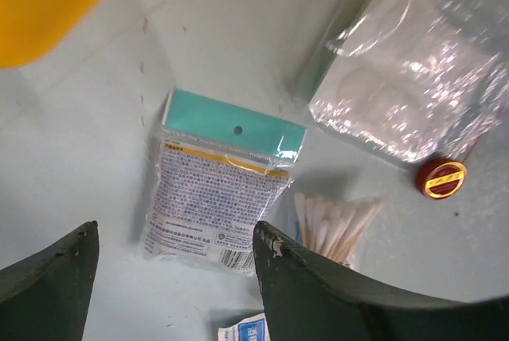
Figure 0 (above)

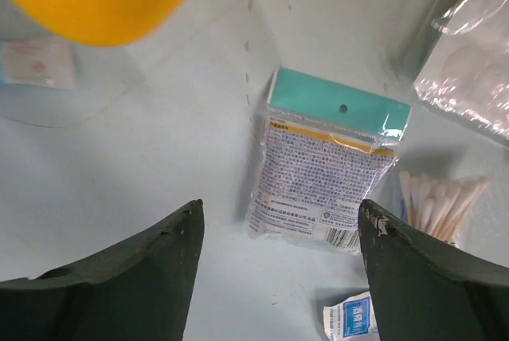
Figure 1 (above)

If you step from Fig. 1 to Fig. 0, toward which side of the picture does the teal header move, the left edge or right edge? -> Left edge
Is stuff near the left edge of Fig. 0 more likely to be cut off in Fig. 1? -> No
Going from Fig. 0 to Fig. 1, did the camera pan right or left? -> Left
